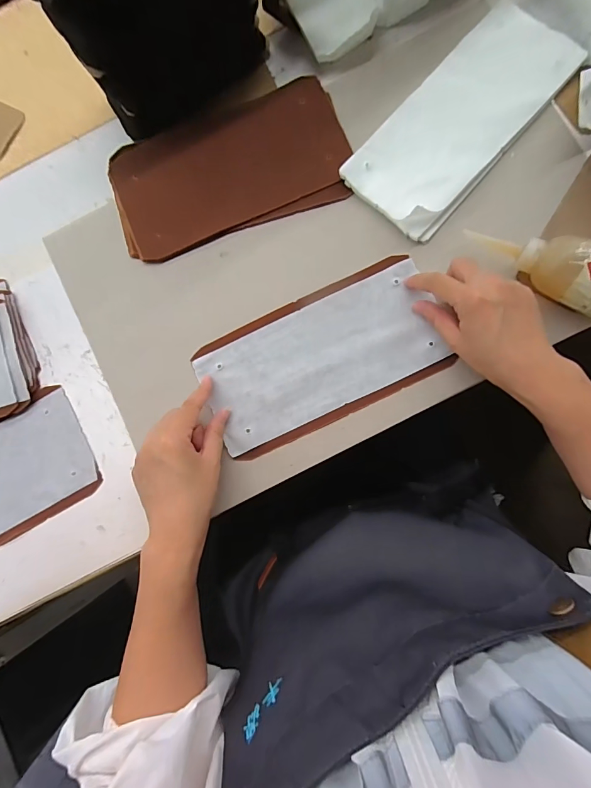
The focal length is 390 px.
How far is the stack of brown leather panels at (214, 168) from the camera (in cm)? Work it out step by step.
Opposite edges: (117, 208), (342, 130)
Actual span ≈ 26.8 cm
Apparent span = √((342 - 117)² + (208 - 130)²) = 238 px
Distance from the camera = focal length × actual span / apparent span = 390 × 26.8 / 238 = 43.9 cm
